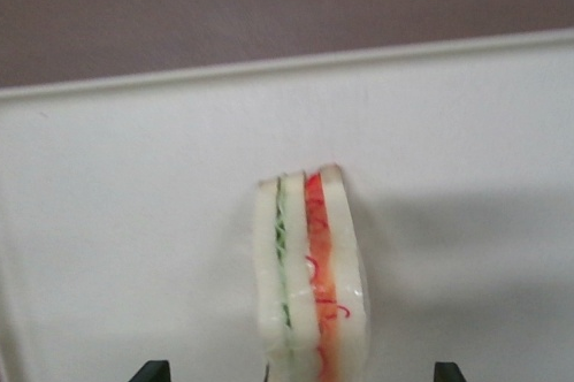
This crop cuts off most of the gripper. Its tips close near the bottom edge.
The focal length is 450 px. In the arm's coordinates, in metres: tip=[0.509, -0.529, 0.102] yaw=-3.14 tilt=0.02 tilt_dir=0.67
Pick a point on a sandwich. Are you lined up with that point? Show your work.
Sandwich: pixel (310, 322)
Where the gripper would land: (310, 339)
Offset right in the picture ≈ -0.001 m
Offset up in the picture ≈ 0.005 m
Picture right, in the arm's axes = (cos(yaw), sin(yaw)) = (cos(-3.14), sin(-3.14)) = (-1.000, -0.002)
Picture up, in the arm's axes = (-sin(yaw), cos(yaw)) = (0.002, -1.000)
Move = offset right · picture right + offset up · picture up = -0.001 · (-1.000, -0.002) + 0.005 · (0.002, -1.000) = (0.001, -0.005) m
Target = tip + move = (0.509, -0.529) + (0.001, -0.005) = (0.510, -0.534) m
Length of the move = √(0.001² + (-0.005)²) = 0.005 m
Lined up (within 0.02 m)? 0.005 < 0.02, so yes
